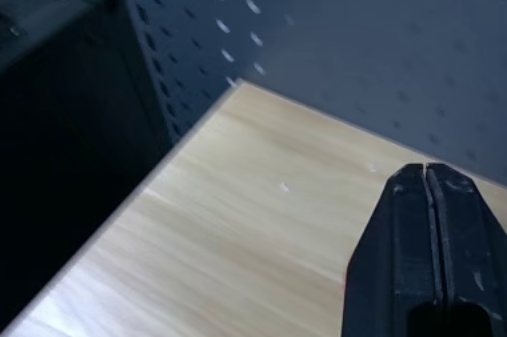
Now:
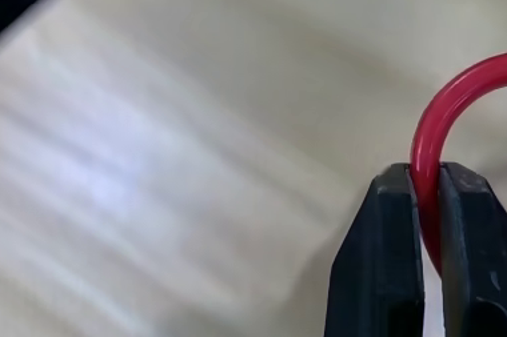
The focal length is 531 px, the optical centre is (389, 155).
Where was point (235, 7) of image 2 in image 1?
[253, 248]
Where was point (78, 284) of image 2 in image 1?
out of view
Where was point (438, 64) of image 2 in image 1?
hidden
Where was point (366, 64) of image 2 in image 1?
hidden
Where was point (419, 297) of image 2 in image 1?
on the gripper
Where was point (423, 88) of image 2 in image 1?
hidden
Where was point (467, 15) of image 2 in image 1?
hidden
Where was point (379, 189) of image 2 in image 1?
on the gripper
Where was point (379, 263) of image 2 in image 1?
on the gripper
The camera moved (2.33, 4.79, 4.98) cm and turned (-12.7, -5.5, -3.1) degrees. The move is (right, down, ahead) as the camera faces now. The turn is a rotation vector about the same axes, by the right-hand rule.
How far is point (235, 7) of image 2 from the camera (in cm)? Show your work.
Match in image 1: (253, 248)
Lens distortion: small
Without the rotation = (253, 248) rotated by (12.7, 5.5, 3.1) degrees = (306, 123)
Disparity in y = 123 - 7 = 116 px
Pixels from centre = 123 - 155 = -32 px
Depth = (focal length × move down - pixels from centre × move ahead) / disparity = (531 × 4.79 - (-32) × 4.98) / 116 = (2543.49 - (-159.36)) / 116 = 2702.85 / 116 = 23.3 cm
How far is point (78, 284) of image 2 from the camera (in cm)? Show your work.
Match in image 1: out of view, so can't triangulate
Depth by eye ≈ 17.6 cm
